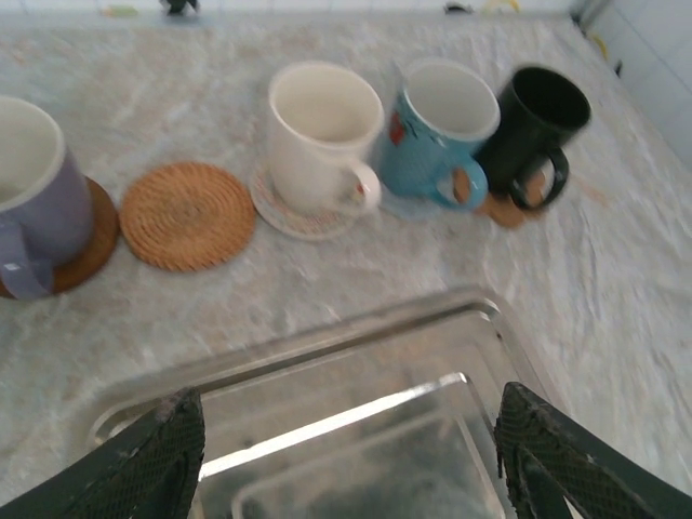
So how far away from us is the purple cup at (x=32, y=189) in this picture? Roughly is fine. Approximately 236 mm.
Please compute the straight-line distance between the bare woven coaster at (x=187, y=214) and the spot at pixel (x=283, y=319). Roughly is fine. About 120 mm.
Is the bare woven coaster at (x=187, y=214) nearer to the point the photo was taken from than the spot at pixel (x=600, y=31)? yep
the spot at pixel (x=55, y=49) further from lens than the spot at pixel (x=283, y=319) yep
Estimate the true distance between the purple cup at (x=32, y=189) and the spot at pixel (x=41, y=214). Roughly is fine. ~18 mm
